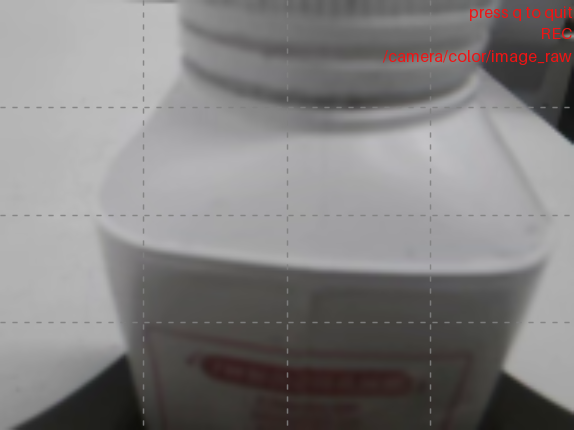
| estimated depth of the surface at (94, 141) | 25.0 cm |
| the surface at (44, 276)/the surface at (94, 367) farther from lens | The surface at (44, 276) |
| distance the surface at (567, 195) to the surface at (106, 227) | 21.3 cm |
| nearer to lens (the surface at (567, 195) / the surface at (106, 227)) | The surface at (106, 227) |
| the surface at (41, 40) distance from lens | 41.2 cm |
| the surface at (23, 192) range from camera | 20.7 cm |
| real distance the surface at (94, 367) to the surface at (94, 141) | 15.2 cm |
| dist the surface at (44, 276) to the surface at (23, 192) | 6.4 cm |
